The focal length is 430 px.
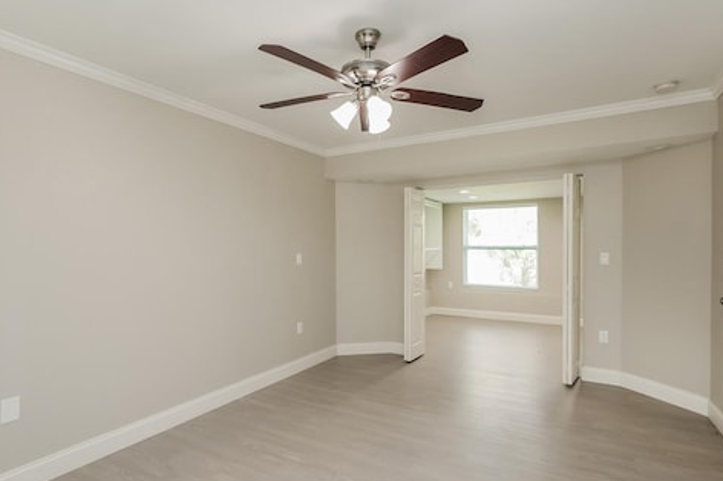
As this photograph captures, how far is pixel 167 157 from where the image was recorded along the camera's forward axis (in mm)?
3211

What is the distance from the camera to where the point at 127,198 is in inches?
115

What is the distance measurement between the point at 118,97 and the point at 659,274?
14.7 feet

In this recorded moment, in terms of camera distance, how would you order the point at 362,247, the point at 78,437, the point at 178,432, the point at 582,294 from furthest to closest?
the point at 362,247, the point at 582,294, the point at 178,432, the point at 78,437

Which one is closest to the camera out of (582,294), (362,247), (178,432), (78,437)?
(78,437)

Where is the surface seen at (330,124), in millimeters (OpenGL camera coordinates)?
(-294, 1046, -4007)

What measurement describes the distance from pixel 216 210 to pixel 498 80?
2373 mm

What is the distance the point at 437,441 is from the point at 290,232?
2.49 metres

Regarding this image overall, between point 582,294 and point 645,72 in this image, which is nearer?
point 645,72

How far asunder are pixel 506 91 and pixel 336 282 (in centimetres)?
290

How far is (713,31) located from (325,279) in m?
3.83

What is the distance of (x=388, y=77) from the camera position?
7.23 ft

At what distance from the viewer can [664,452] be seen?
273 cm

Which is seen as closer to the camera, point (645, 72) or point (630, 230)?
point (645, 72)

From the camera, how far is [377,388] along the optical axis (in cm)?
403

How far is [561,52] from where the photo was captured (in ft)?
8.67

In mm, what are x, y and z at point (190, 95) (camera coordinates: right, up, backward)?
(-1280, 1070, -3254)

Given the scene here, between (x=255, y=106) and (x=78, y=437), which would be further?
(x=255, y=106)

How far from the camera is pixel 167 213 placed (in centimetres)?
319

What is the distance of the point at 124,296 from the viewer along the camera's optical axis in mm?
2876

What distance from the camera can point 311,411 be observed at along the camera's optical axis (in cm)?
344

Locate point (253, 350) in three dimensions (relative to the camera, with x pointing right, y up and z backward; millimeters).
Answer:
(-1014, -1033, -3947)

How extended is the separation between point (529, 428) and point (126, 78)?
3738 millimetres
